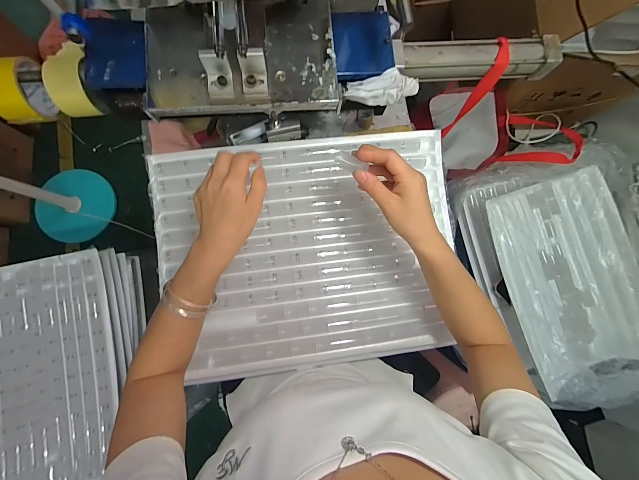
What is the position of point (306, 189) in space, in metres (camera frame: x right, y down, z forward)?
(-0.021, -0.079, 0.455)

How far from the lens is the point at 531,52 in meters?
0.47

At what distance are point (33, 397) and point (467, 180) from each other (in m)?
1.05

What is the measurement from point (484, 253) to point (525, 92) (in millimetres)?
417

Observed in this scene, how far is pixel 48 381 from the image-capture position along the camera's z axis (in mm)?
593

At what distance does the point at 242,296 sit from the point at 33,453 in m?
0.58

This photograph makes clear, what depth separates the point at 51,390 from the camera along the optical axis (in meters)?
0.59

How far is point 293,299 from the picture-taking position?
43.9cm

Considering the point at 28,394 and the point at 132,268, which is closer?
the point at 28,394

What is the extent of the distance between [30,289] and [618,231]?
4.242ft

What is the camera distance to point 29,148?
1120 millimetres

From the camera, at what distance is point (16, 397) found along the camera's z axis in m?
0.58

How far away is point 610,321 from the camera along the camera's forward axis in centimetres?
68.6

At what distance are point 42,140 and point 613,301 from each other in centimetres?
199.5

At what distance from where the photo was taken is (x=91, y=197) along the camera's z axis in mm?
1067

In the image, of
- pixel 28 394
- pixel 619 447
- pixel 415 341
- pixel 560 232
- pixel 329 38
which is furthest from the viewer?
pixel 619 447

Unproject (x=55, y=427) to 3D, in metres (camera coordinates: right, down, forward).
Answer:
(-0.530, 0.376, 0.580)

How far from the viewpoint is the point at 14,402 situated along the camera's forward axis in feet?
1.91

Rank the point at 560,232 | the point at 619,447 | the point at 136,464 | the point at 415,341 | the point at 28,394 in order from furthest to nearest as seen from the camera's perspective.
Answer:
the point at 619,447, the point at 560,232, the point at 28,394, the point at 415,341, the point at 136,464

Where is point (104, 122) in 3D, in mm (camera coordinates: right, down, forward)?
(-818, -446, 1099)

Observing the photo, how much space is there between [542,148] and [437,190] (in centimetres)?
45.8

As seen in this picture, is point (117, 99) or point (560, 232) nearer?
point (117, 99)
